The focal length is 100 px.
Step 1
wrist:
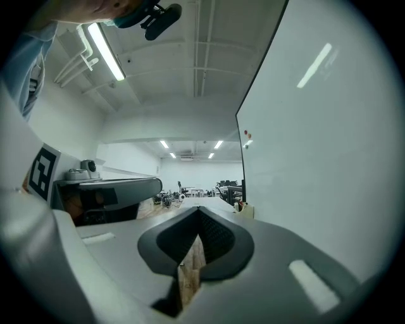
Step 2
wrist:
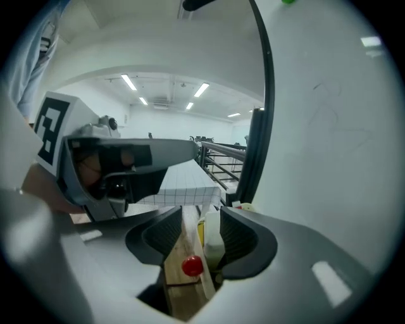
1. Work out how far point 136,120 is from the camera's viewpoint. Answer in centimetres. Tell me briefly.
Approximately 464 centimeters.
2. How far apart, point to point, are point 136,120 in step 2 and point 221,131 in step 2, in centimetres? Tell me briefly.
Roughly 512 centimeters in a straight line.
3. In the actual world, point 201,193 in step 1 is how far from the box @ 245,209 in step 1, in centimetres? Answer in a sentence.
It's about 499 centimeters.
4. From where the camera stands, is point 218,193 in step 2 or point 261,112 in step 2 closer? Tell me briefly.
Going with point 261,112 in step 2.
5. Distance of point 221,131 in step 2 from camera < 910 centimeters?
Yep
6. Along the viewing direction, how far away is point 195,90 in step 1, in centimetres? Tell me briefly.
Roughly 210 centimeters.
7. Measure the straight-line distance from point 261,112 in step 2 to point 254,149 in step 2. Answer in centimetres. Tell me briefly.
About 7 centimeters, straight-line.
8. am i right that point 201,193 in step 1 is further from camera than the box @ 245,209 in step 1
Yep
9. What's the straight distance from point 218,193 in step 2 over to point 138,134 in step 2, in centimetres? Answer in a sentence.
I'd say 585 centimeters.
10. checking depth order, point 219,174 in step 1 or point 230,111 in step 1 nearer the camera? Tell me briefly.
Looks like point 230,111 in step 1.
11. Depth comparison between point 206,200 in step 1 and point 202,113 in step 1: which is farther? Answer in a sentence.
The farther one is point 202,113 in step 1.
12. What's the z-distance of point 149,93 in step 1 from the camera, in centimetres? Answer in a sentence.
That's 208 centimeters.
